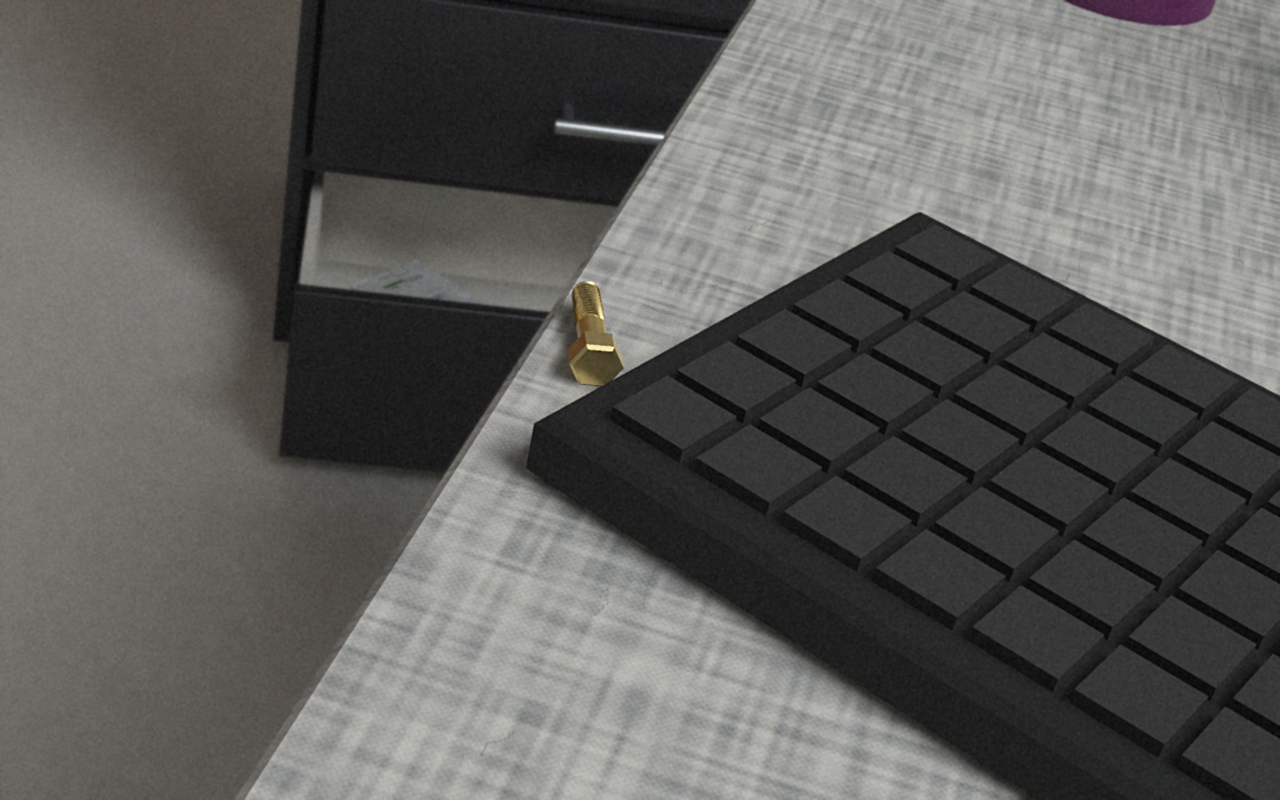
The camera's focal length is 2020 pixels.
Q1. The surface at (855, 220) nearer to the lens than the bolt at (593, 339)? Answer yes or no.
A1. no

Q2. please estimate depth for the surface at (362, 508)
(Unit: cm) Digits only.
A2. 145.9

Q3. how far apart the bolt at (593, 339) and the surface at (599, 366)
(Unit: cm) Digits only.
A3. 0.5

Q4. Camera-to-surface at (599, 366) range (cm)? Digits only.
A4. 39.1

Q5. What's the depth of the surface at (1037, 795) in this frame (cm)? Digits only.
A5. 31.7

